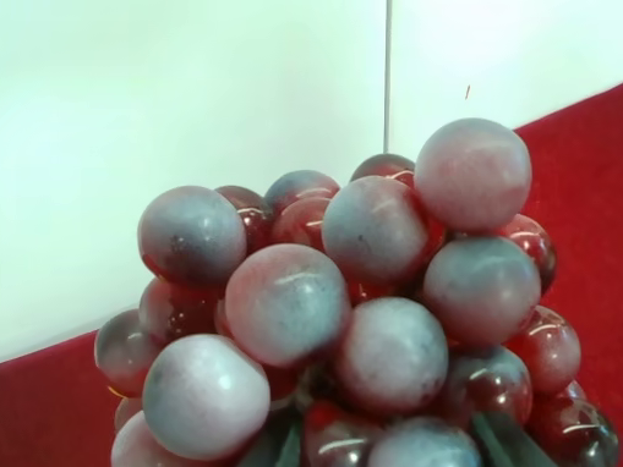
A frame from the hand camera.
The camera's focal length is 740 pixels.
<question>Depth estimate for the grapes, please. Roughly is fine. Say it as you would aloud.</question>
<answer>eleven centimetres</answer>
